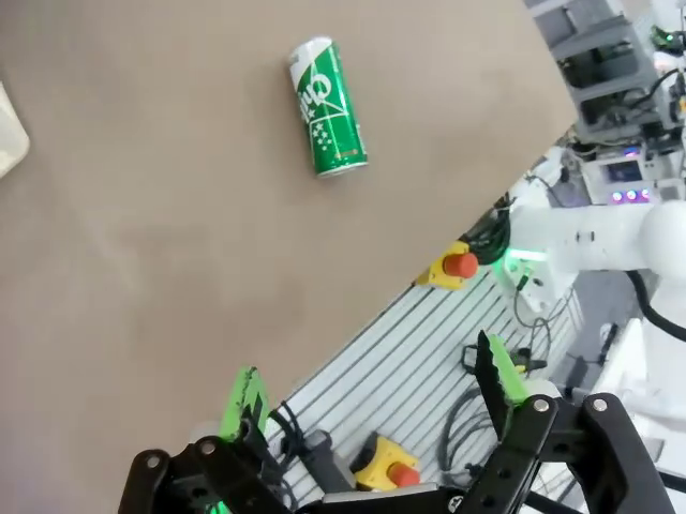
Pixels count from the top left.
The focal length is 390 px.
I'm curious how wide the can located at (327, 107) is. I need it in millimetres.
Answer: 49 millimetres
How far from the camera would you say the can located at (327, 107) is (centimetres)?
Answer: 33.9 centimetres
